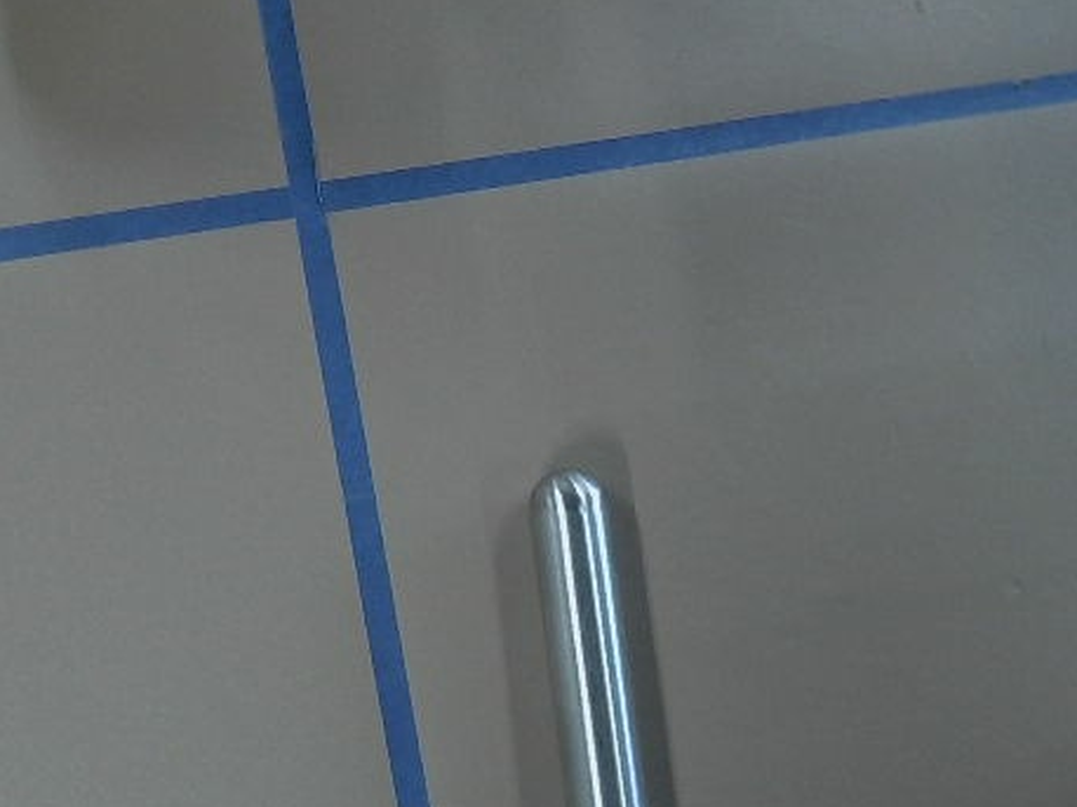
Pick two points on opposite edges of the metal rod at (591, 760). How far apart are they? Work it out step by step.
Physical size ≈ 2.2 cm
Opposite edges: (565, 764), (638, 754)
Apparent size = √((638 − 565)² + (764 − 754)²) = 74 px
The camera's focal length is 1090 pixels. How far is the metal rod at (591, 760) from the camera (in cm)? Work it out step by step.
Depth = focal length × physical size / apparent size = 1090 × 2.2 / 74 = 32.4 cm
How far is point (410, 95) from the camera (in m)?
0.34
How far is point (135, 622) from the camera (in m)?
0.34
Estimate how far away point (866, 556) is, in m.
0.35
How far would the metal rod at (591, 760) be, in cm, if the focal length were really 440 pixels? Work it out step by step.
Depth = focal length × physical size / apparent size = 440 × 2.2 / 74 = 13.1 cm
